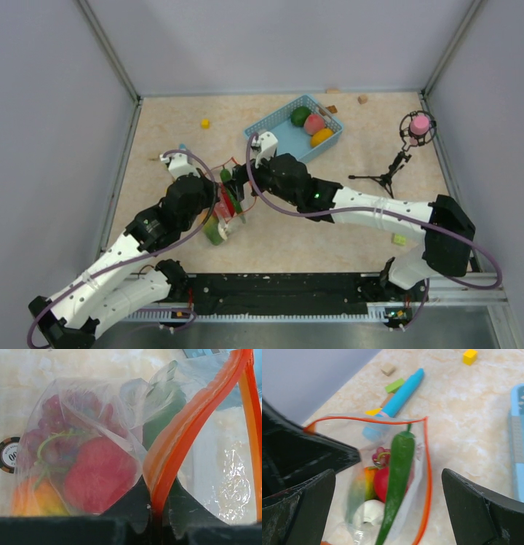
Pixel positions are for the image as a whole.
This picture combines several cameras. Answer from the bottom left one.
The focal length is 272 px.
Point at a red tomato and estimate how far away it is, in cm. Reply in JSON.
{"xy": [99, 473], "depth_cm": 26.0}
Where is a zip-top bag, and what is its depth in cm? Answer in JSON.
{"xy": [46, 398], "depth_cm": 31.2}
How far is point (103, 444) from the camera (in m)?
0.272
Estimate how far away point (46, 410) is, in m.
0.306
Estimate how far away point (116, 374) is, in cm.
35.7
